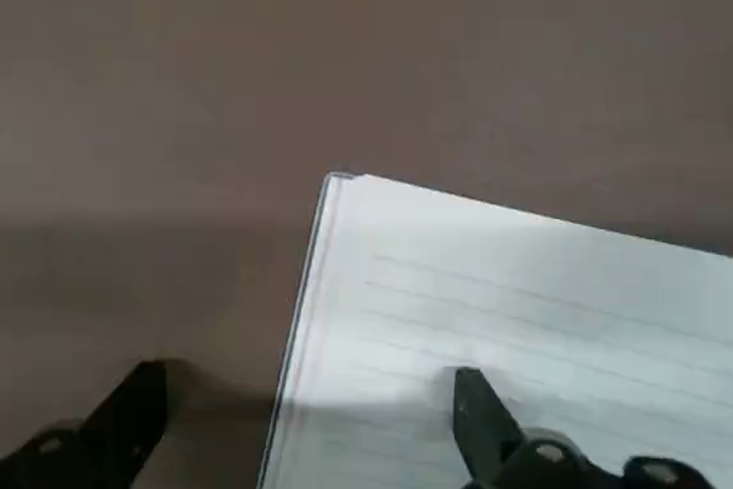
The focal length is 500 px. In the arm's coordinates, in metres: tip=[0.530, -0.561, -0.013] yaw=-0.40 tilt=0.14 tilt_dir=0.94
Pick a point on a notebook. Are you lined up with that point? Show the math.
Notebook: at (605, 334)
Where the gripper would land: (313, 370)
Offset right in the picture ≈ 0.083 m
Offset up in the picture ≈ 0.016 m
Picture right, in the arm's axes = (cos(yaw), sin(yaw)) = (cos(-0.40), sin(-0.40)) = (0.921, -0.389)
Picture up, in the arm's axes = (-sin(yaw), cos(yaw)) = (0.389, 0.921)
Move = offset right · picture right + offset up · picture up = 0.083 · (0.921, -0.389) + 0.016 · (0.389, 0.921) = (0.083, -0.018) m
New position = tip + move = (0.530, -0.561) + (0.083, -0.018) = (0.613, -0.579) m
Distance to move = √(0.083² + (-0.018)²) = 0.085 m
Lined up (within 0.02 m)? 0.085 ≥ 0.02, so no
